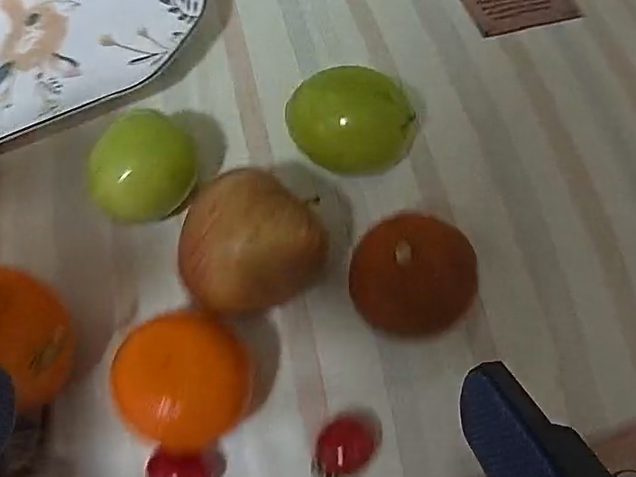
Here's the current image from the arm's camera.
If this image were projected onto a thin screen and watched from in front of the screen, would the brown round fruit seen at (410, 273) appear to the right or left of the reddish apple? right
If a text caption were centered exactly between the brown card seen at (514, 0) and the reddish apple, on which side of the caption would the brown card seen at (514, 0) be: left or right? right
If the arm on the image's right takes whichever of the two is further right, which does it take, the brown round fruit seen at (410, 273) or the brown card seen at (514, 0)? the brown card
